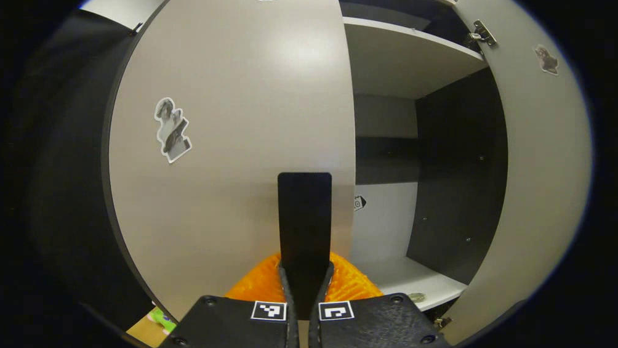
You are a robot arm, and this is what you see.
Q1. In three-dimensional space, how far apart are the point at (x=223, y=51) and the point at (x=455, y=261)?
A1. 48.9 centimetres

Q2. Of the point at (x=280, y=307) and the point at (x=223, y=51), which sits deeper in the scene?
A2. the point at (x=223, y=51)

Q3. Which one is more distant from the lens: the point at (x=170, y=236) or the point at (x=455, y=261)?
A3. the point at (x=455, y=261)

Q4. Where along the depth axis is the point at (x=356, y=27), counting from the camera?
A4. 16.4 centimetres

